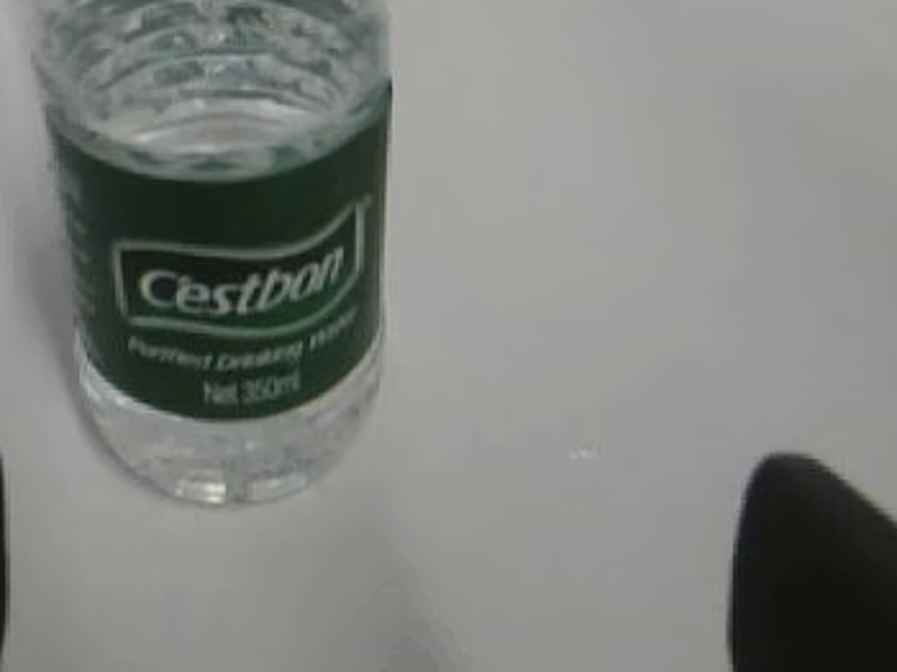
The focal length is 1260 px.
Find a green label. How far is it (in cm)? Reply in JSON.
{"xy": [224, 291], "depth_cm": 19.7}
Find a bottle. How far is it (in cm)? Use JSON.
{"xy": [196, 39], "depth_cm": 18.5}
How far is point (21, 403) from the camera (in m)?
0.256
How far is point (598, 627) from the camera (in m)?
0.215
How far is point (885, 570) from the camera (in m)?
0.094
